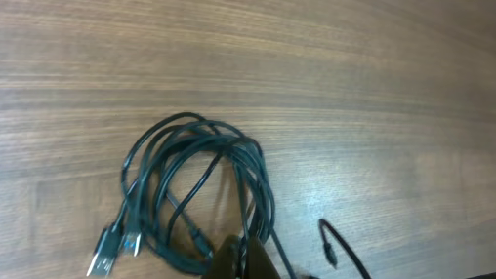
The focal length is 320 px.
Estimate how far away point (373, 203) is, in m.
0.337
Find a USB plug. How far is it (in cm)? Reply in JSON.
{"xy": [105, 251], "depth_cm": 21.1}
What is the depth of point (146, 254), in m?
0.224
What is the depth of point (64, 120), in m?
0.211
